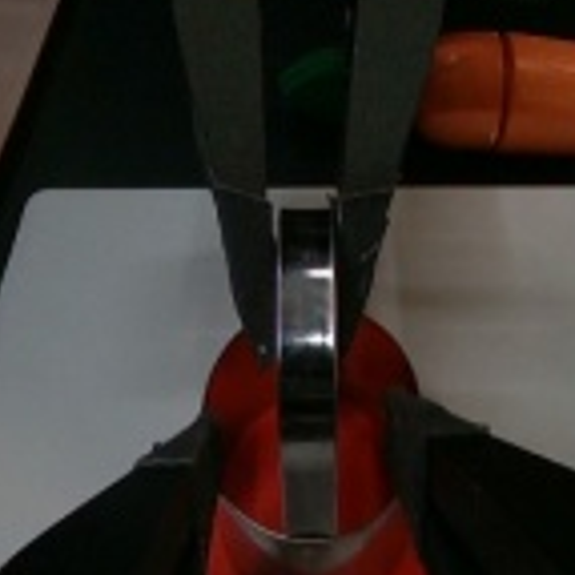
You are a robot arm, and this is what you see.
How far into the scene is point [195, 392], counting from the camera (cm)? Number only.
20.3

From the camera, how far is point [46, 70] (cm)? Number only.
30.5

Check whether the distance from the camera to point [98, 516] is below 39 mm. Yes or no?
No

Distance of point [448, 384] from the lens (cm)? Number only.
20.0

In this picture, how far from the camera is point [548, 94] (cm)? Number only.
23.8

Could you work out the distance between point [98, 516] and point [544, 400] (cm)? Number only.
14.9

